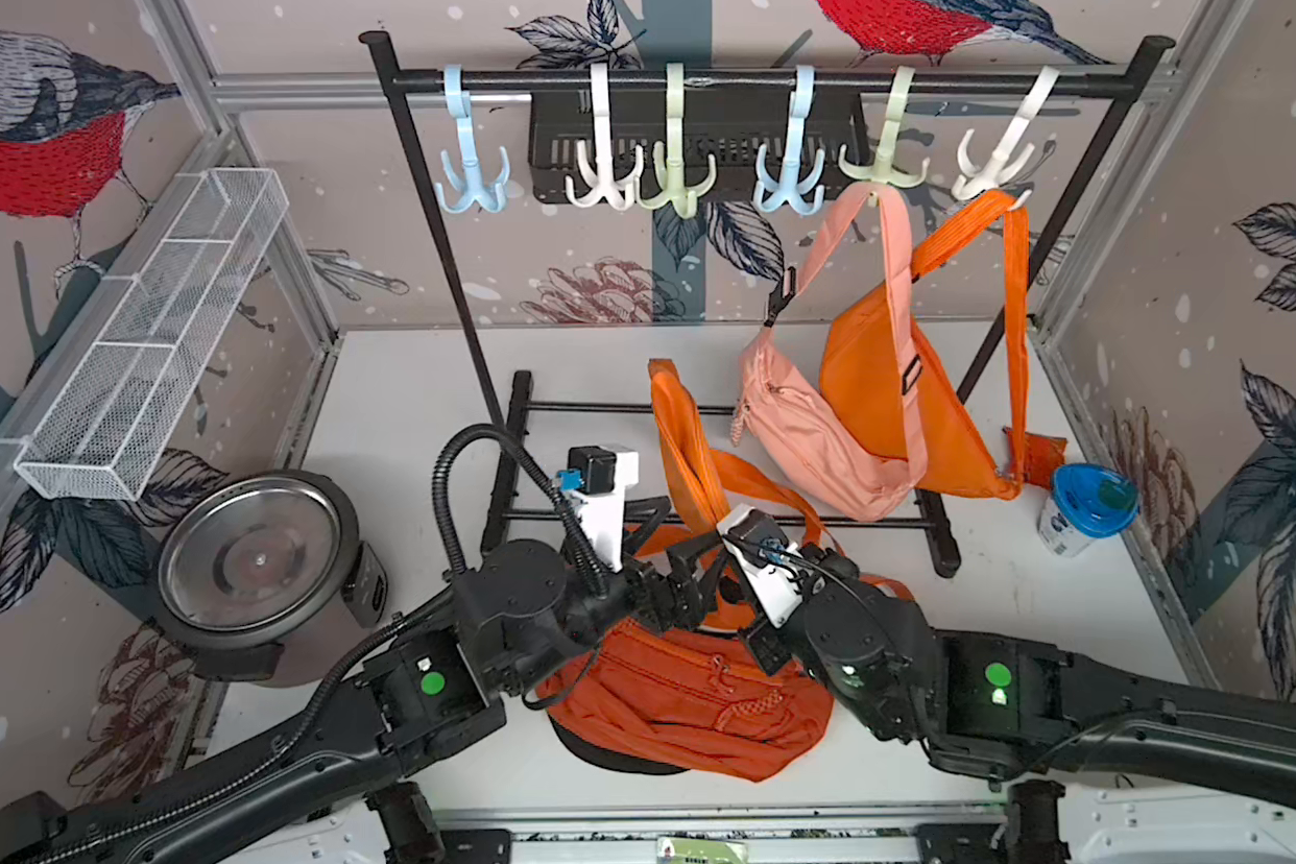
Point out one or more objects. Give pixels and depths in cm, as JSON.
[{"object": "white wire mesh basket", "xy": [169, 307], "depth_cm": 82.5}]
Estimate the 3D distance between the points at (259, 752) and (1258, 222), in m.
1.03
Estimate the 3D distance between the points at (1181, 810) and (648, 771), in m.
0.47
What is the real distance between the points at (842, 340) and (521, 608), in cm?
56.9
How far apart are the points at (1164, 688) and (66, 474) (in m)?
0.88
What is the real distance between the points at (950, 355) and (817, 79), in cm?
42.8
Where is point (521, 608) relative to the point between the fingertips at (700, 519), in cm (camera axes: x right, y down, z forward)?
-12.5, 2.7, -17.5
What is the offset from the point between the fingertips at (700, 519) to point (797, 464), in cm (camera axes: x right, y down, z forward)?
14.1, -1.8, 29.1
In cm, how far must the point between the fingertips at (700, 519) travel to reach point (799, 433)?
32.6
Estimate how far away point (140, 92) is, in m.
0.86
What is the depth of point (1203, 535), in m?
0.92
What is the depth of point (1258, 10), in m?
0.85
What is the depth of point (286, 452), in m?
1.15
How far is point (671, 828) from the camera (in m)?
0.78
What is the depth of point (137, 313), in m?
0.78
